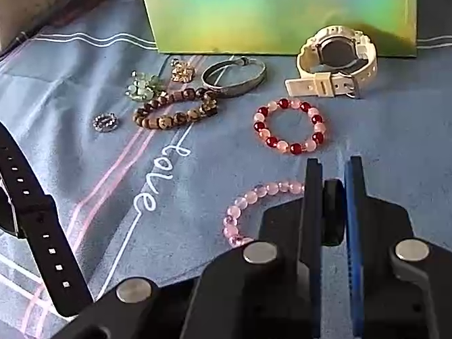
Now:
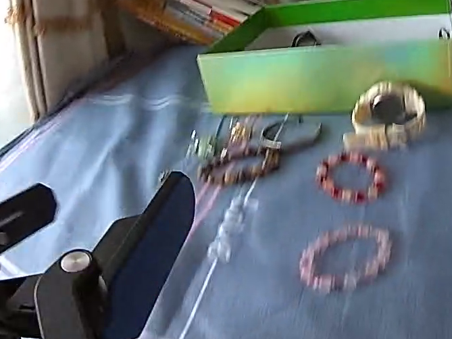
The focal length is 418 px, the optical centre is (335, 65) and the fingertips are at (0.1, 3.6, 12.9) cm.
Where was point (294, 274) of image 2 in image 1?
[218, 231]
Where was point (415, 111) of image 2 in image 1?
[366, 58]
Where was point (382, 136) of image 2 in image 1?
[327, 83]
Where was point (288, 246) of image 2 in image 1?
[216, 198]
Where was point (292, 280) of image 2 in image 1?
[216, 238]
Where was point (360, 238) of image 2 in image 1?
[292, 194]
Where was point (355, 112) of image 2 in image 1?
[301, 56]
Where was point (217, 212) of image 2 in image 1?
[148, 159]
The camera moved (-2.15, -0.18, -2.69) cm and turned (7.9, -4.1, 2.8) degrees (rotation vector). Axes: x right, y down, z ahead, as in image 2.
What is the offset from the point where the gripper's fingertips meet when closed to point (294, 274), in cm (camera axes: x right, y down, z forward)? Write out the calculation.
In image 1: (218, 231)
Lens distortion: too large to triangulate
Depth by eye ~ 24.0 cm
Right of the camera ~ -2.6 cm
Down from the camera ~ 13.3 cm
Offset = (right, down, depth) - fingertips = (-2.6, 13.3, 24.0) - (0.1, 3.6, 12.9) = (-2.7, 9.7, 11.1) cm
Between the fingers? no
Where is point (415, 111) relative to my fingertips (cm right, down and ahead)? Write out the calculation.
In image 1: (366, 58)
Lens distortion: too large to triangulate
Depth by eye ~ 38.6 cm
Right of the camera ~ 7.5 cm
Down from the camera ~ 4.4 cm
Offset = (right, down, depth) - fingertips = (7.5, 4.4, 38.6) - (0.1, 3.6, 12.9) = (7.4, 0.8, 25.7) cm
Between the fingers? no
